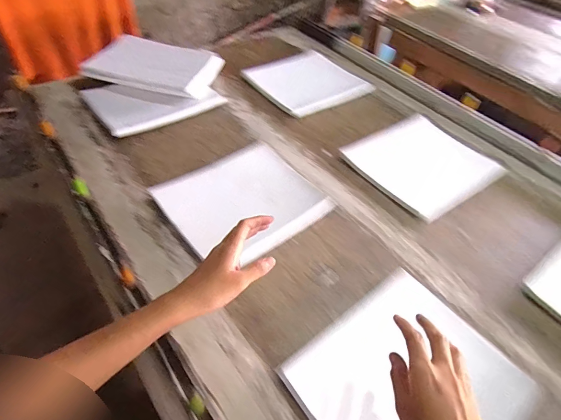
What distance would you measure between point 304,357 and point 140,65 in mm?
750

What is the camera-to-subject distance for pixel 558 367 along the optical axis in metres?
0.53

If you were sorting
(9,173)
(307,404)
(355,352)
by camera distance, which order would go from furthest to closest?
1. (9,173)
2. (355,352)
3. (307,404)

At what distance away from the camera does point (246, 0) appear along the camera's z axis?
6.325 ft

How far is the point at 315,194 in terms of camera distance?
66.7 centimetres

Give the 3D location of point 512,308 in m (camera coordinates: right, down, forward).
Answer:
(0.365, 0.158, 0.589)

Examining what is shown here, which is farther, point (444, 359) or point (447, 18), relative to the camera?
point (447, 18)

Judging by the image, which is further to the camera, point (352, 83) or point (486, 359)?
point (352, 83)

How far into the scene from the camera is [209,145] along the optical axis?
74.4 centimetres

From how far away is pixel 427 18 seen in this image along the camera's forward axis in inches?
62.63

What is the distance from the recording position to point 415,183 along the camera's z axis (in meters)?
0.74

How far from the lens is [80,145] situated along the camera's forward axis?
0.65 metres

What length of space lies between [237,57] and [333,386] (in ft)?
2.98

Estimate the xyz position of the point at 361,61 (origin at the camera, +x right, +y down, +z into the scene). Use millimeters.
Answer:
(235, -439, 1042)

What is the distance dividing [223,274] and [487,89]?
1.31m

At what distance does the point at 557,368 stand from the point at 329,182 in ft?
1.44

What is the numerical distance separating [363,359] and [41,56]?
1.66 m

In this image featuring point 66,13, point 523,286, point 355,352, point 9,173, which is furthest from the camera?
point 9,173

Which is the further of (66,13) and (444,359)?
(66,13)

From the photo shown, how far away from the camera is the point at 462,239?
659 millimetres

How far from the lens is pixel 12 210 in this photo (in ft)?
4.55

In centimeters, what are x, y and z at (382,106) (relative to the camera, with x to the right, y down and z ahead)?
(26.2, -27.2, 93.2)

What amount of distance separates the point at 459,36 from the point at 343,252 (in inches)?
55.88
